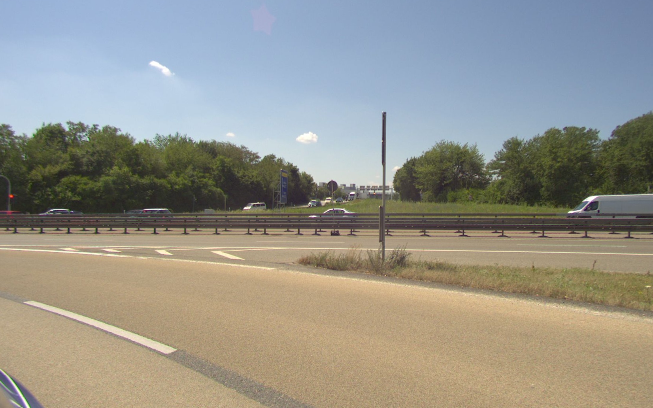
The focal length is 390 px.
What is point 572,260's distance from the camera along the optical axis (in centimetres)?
981

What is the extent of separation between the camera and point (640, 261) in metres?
9.84

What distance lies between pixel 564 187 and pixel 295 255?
64901 mm

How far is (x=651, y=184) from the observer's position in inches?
2141

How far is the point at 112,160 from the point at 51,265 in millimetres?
72091

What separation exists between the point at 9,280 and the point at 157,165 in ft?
242

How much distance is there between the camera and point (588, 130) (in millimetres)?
65943

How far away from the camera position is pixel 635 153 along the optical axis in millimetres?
56858

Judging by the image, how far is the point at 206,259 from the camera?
10.1 m

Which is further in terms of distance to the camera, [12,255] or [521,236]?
[521,236]

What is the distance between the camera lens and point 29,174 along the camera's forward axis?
6626cm

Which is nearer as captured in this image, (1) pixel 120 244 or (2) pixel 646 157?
(1) pixel 120 244

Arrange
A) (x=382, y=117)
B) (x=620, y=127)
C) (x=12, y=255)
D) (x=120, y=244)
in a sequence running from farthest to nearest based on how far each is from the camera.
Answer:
(x=620, y=127), (x=120, y=244), (x=12, y=255), (x=382, y=117)

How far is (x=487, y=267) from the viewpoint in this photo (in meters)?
8.01

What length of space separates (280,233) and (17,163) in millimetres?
64132

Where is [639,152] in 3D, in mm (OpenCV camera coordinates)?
(45948, -7401, 56868)

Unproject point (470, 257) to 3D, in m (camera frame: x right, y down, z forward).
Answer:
(3.88, 1.41, 10.58)

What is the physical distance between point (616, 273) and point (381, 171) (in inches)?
204

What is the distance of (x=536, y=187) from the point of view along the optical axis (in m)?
65.9

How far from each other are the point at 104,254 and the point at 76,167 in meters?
69.7

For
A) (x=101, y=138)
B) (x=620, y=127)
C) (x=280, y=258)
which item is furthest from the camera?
(x=101, y=138)

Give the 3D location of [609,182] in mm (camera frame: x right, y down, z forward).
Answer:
(42972, -3155, 59011)

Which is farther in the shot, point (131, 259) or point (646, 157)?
point (646, 157)
